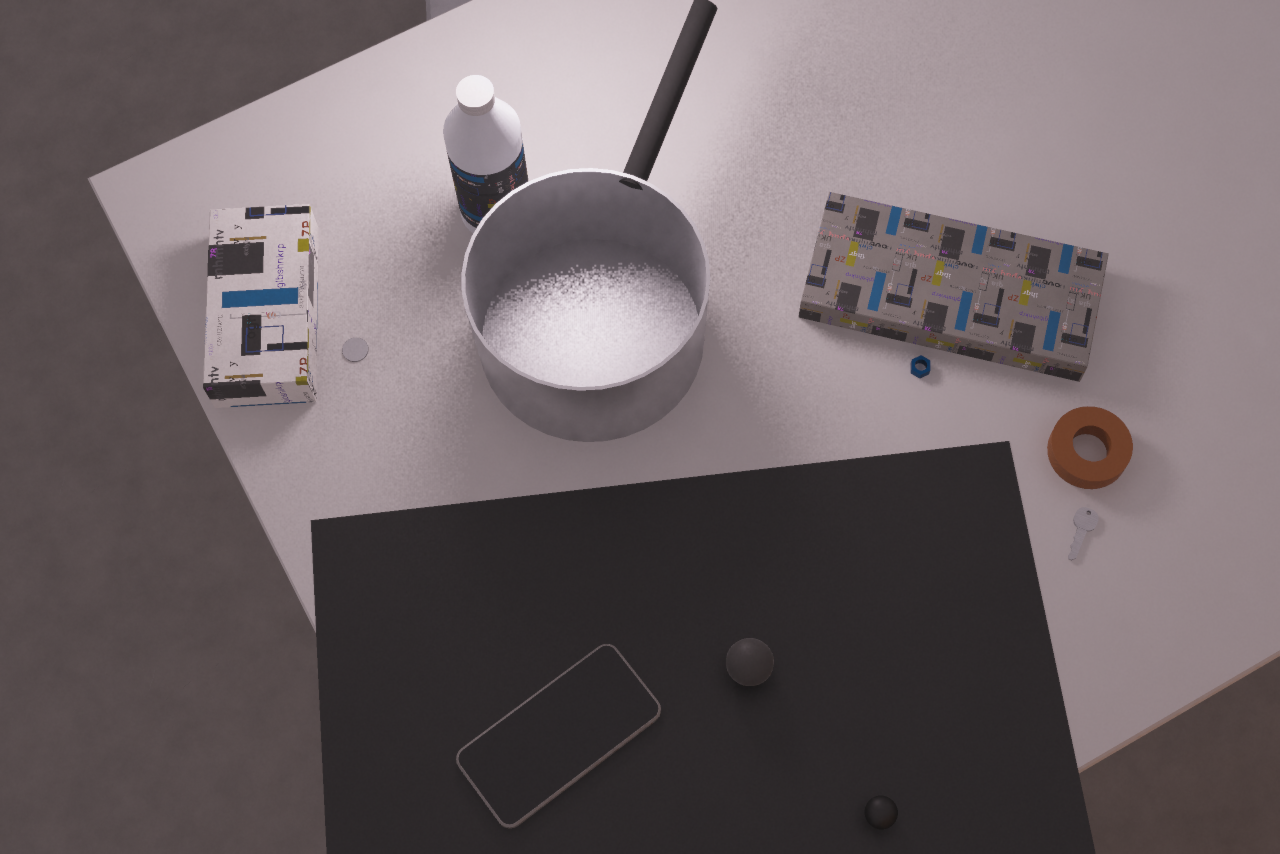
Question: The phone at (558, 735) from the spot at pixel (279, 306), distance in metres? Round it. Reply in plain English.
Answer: The estimated distance from the spot at pixel (279, 306) to the phone at (558, 735) is 0.4 metres.

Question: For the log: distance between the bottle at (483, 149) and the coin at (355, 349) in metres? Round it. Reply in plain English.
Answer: The distance separating the bottle at (483, 149) and the coin at (355, 349) is roughly 0.2 metres.

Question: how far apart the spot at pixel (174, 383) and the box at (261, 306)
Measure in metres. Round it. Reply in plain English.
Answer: Between the spot at pixel (174, 383) and the box at (261, 306), the distance is 1.1 metres.

